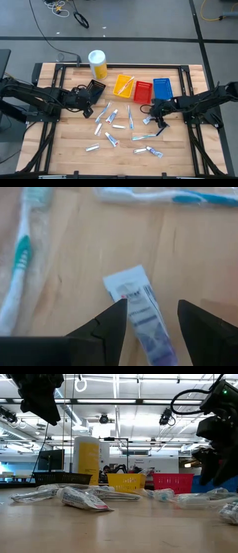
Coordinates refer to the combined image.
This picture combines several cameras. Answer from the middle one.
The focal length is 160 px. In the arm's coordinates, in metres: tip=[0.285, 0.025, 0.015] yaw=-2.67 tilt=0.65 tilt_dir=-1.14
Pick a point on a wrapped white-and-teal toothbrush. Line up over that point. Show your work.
Wrapped white-and-teal toothbrush: pixel (17, 268)
Spot straight below the gripper: (153, 307)
Error right in the image ≈ -0.113 m
Error up in the image ≈ 0.032 m
Image right, in the arm's axes = (cos(yaw), sin(yaw)) = (cos(-2.67), sin(-2.67)) = (-0.891, -0.454)
Image up, in the arm's axes = (-sin(yaw), cos(yaw)) = (0.454, -0.891)
Move = error right * image right + error up * image up = -0.113 * (-0.891, -0.454) + 0.032 * (0.454, -0.891) = (0.115, 0.023) m
Goal = tip + move = (0.285, 0.025) + (0.115, 0.023) = (0.400, 0.048) m
Distance to move = sqrt(0.115^2 + 0.023^2) = 0.117 m
Lined up to begin with (within 0.02 m)? 0.117 >= 0.02, so no
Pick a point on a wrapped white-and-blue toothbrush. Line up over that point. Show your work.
Wrapped white-and-blue toothbrush: pixel (182, 198)
Spot straight below the gripper: (153, 307)
Error right in the image ≈ 0.032 m
Error up in the image ≈ 0.108 m
Image right, in the arm's axes = (cos(yaw), sin(yaw)) = (cos(-2.67), sin(-2.67)) = (-0.891, -0.454)
Image up, in the arm's axes = (-sin(yaw), cos(yaw)) = (0.454, -0.891)
Move = error right * image right + error up * image up = 0.032 * (-0.891, -0.454) + 0.108 * (0.454, -0.891) = (0.021, -0.111) m
Goal = tip + move = (0.285, 0.025) + (0.021, -0.111) = (0.306, -0.086) m
Distance to move = sqrt(0.021^2 + (-0.111)^2) = 0.113 m
Lined up to begin with (within 0.02 m)? 0.113 >= 0.02, so no
